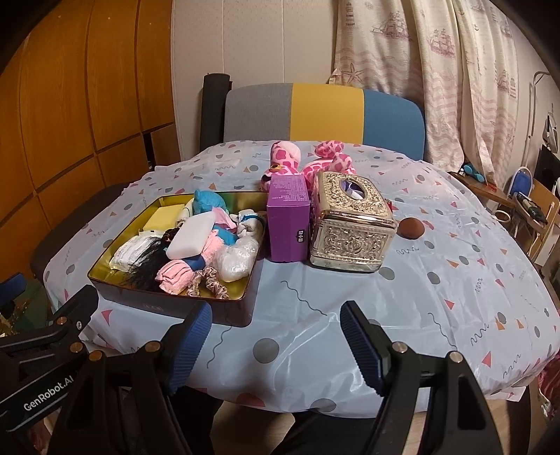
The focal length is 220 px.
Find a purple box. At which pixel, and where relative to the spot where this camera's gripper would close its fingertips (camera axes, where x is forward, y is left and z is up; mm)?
(288, 224), offset (173, -18, 65)

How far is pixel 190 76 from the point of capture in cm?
107.8

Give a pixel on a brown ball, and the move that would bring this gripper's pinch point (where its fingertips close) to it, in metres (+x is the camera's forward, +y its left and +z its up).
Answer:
(412, 228), offset (0.263, -0.294, 0.072)

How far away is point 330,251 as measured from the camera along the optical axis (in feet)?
1.01

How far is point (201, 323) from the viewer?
0.324 feet

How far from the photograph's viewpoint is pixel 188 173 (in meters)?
0.69

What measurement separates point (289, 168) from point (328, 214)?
0.22 metres

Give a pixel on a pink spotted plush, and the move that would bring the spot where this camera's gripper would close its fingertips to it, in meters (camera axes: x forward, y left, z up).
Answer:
[285,155], offset (0.319, -0.022, 0.233)

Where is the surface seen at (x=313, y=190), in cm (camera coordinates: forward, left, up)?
(35.1, -6.5, 9.1)

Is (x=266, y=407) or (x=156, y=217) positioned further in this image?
(x=156, y=217)

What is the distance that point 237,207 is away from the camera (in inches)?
18.06

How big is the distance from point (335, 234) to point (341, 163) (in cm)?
19.0

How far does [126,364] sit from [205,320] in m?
0.05

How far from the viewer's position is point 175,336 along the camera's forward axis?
79 mm

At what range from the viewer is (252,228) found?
1.107 feet

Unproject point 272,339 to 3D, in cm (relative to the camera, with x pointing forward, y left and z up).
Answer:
(23.8, 0.3, -11.2)

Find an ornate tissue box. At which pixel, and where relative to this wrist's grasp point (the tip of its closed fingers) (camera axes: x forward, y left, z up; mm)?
(350,230), offset (152, -101, 56)

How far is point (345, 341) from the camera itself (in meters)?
0.23

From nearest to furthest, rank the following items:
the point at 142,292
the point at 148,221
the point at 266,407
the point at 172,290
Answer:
the point at 266,407
the point at 142,292
the point at 172,290
the point at 148,221

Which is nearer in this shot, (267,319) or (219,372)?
(219,372)

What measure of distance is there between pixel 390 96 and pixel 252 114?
77.9 cm
